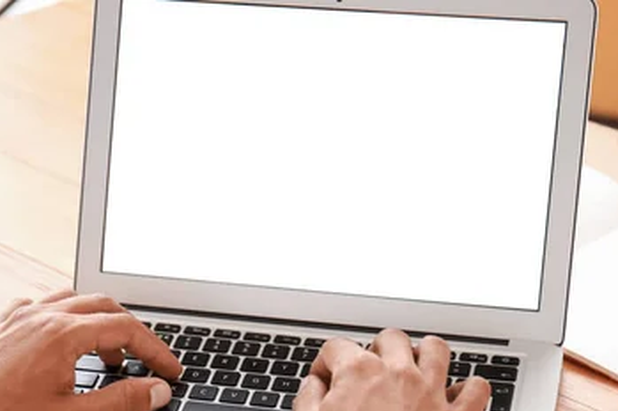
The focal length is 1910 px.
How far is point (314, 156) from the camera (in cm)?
129.5
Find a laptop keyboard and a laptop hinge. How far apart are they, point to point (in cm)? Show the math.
Laptop keyboard: at (275, 376), depth ≈ 126.2 cm
Laptop hinge: at (316, 325), depth ≈ 131.2 cm
Difference across the image ≈ 4.6 cm
Depth difference = 131.2 − 126.2 = 5.0 cm
Total distance = √(difference across the image² + depth difference²) = √(4.6² + 5.0²) = 6.8 cm
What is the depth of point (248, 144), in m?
1.30
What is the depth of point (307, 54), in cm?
129.1
